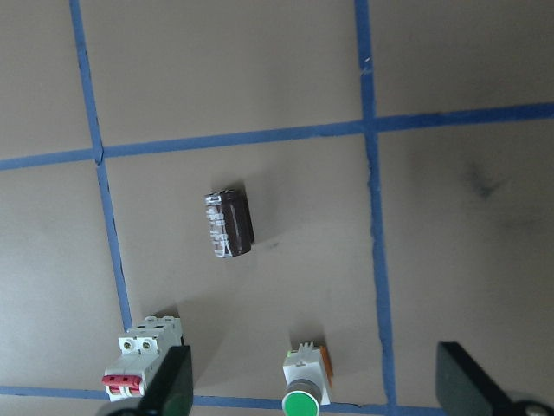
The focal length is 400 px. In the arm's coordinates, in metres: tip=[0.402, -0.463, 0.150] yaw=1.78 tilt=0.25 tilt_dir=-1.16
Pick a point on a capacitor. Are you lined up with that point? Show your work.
Capacitor: at (231, 234)
Where the gripper would land: (345, 250)
Gap right in the image ≈ -0.082 m
Gap up in the image ≈ 0.017 m
Image right, in the arm's axes = (cos(yaw), sin(yaw)) = (cos(1.78), sin(1.78)) = (-0.208, 0.978)
Image up, in the arm's axes = (-sin(yaw), cos(yaw)) = (-0.978, -0.208)
Move = gap right × image right + gap up × image up = -0.082 × (-0.208, 0.978) + 0.017 × (-0.978, -0.208) = (0.000, -0.084) m
Target = tip + move = (0.402, -0.463) + (0.000, -0.084) = (0.402, -0.547) m
Distance to move = √(0.000² + (-0.084)²) = 0.084 m
Lined up (within 0.02 m)? 0.084 ≥ 0.02, so no
